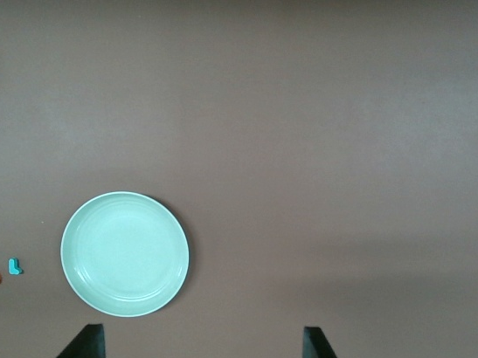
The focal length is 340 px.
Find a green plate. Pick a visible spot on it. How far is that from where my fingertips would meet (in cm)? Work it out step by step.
Where the fingertips would meet: pixel (207, 333), depth ≈ 16.4 cm
Green plate: pixel (125, 246), depth ≈ 54.1 cm
Forward = object depth - fingertip depth = 54.1 - 16.4 = 37.7 cm
Right of the fingertips ≈ -15.6 cm
Down from the fingertips ≈ -0.2 cm
Straight-line distance = √(forward² + right² + down²) = √(37.7² + (-15.6)² + (-0.2)²) = 40.8 cm
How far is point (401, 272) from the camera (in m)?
0.546
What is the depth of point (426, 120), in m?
0.519
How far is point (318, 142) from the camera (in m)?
0.525
